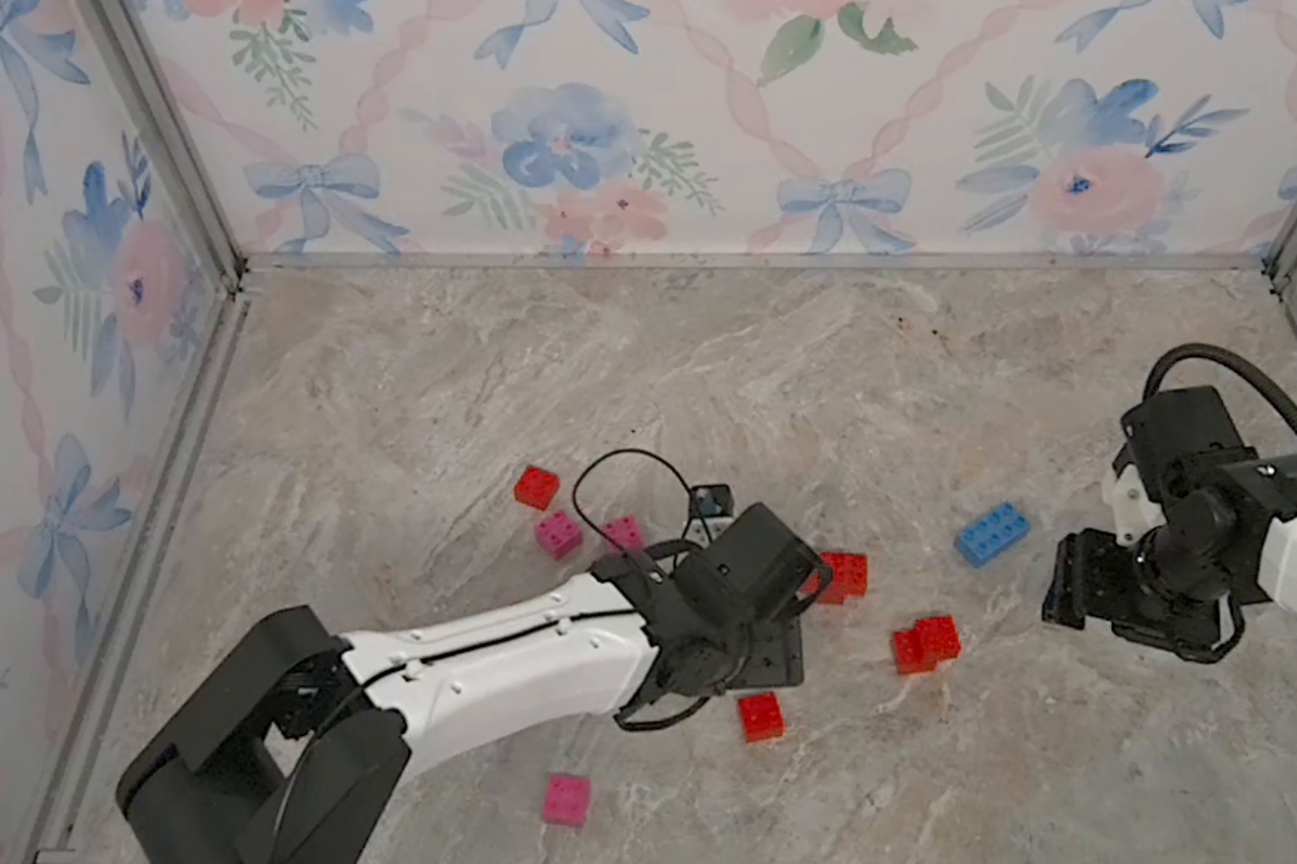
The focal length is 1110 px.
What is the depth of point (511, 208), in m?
1.214
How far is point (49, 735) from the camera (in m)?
0.941
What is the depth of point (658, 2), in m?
1.026
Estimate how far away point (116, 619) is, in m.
1.011
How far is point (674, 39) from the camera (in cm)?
105.5
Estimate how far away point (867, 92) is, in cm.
110.1
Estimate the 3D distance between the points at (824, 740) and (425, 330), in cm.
58.7
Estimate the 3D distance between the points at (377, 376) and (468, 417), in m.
0.111
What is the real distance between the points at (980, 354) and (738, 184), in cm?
31.2
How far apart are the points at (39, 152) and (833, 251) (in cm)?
78.5
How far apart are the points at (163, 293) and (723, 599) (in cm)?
77.4
